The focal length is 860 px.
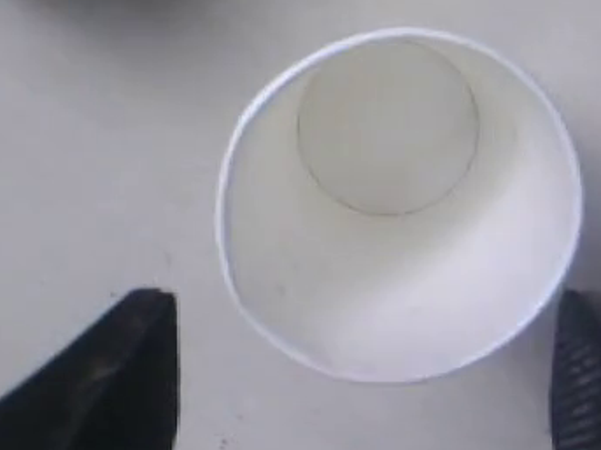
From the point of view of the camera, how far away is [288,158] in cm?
24.5

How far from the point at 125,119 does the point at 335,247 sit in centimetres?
7.4

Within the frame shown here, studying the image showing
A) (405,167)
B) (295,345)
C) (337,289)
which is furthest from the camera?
(405,167)

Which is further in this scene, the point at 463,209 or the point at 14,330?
the point at 14,330

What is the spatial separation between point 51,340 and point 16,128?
2.64 inches

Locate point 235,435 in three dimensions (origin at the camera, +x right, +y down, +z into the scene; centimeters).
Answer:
(-2.0, 6.5, 28.6)

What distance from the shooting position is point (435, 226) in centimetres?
24.9

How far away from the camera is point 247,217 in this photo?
207 millimetres

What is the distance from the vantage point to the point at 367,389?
10.92 inches

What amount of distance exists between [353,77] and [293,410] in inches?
4.23

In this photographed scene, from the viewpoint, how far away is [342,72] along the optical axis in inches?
9.69

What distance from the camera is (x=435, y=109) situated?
9.73 inches

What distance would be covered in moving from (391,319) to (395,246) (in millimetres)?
38

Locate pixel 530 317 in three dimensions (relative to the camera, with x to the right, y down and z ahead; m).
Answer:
(0.046, 0.019, 0.175)

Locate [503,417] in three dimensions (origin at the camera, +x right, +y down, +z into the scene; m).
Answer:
(0.064, 0.060, 0.275)

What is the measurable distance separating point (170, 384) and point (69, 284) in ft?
0.544

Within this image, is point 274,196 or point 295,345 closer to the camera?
point 295,345

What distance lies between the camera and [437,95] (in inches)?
9.68

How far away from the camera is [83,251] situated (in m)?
0.272

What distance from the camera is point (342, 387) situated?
0.278 m

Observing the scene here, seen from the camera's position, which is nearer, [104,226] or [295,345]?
[295,345]

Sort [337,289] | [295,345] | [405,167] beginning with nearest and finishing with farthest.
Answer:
[295,345] < [337,289] < [405,167]

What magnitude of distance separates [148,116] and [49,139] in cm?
3.0
